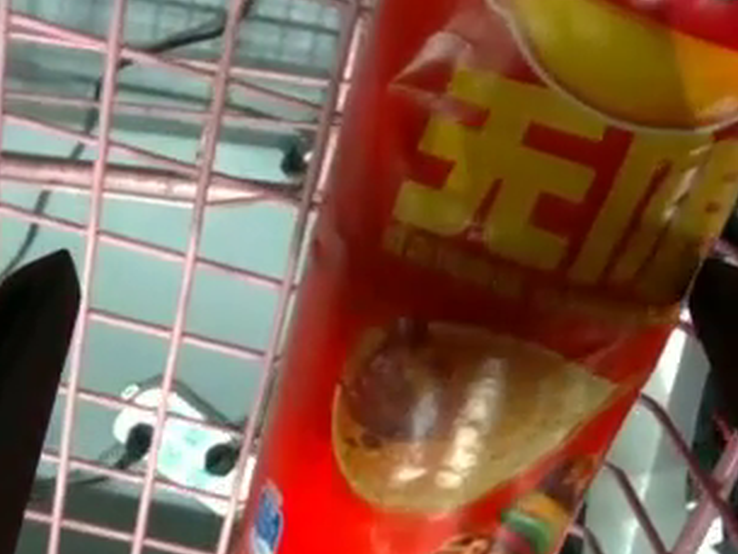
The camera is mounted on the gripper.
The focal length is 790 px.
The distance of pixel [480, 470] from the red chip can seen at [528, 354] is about 2.3 cm.
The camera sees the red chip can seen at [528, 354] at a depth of 12.8 cm.
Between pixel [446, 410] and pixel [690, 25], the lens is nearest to pixel [690, 25].
